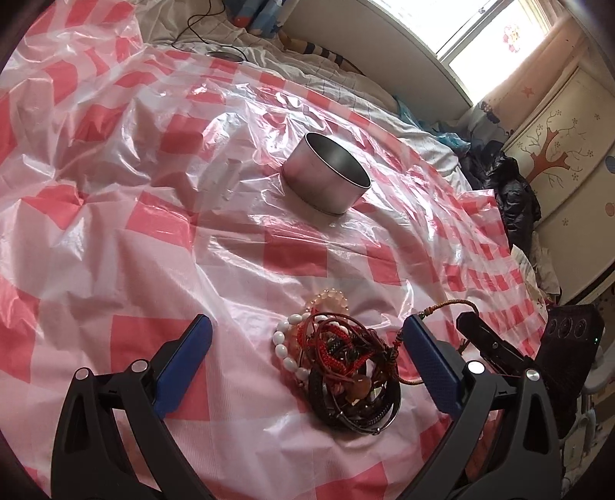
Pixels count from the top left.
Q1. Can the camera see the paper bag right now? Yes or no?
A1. No

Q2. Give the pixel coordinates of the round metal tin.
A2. [327, 177]

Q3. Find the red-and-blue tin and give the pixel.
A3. Red-and-blue tin not found

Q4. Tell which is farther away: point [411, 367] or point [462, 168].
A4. point [462, 168]

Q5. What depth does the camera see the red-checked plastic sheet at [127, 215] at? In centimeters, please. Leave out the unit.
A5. 12.9

